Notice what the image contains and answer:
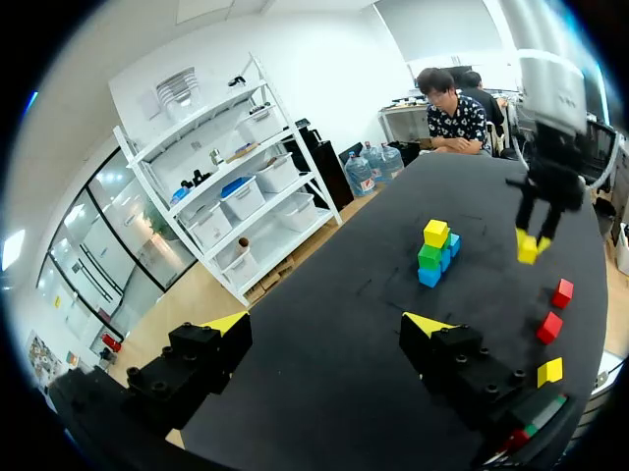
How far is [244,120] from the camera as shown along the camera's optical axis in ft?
3.86

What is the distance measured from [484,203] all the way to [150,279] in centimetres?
359.6

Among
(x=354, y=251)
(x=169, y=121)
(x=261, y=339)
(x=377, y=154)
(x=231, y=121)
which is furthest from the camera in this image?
(x=377, y=154)

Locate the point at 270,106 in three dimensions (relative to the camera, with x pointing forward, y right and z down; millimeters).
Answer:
(1203, -376, -942)

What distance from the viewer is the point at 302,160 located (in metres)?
1.76

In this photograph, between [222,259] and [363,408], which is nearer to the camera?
[363,408]

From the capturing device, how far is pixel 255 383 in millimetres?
288

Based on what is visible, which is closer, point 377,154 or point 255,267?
point 255,267

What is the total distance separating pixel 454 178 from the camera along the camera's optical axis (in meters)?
0.51

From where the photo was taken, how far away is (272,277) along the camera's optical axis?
1.64m

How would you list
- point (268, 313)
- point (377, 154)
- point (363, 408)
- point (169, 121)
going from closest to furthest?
point (363, 408) → point (268, 313) → point (169, 121) → point (377, 154)

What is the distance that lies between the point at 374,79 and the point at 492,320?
298.5 centimetres

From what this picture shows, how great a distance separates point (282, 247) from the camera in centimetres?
169.9

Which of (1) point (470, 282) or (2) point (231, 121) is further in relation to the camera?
(2) point (231, 121)

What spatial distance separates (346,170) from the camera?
2065 millimetres

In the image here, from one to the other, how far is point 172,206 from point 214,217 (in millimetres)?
332

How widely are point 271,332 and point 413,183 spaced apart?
0.56 m

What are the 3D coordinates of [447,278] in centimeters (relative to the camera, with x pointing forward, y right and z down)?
(30.4, 21.1, 6.5)

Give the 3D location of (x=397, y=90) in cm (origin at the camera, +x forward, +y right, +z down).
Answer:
(230.2, 107.1, -218.3)

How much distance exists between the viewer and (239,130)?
135.4cm

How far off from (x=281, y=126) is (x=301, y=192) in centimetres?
61.1

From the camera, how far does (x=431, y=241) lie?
29.1cm

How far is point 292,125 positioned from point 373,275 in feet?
4.60
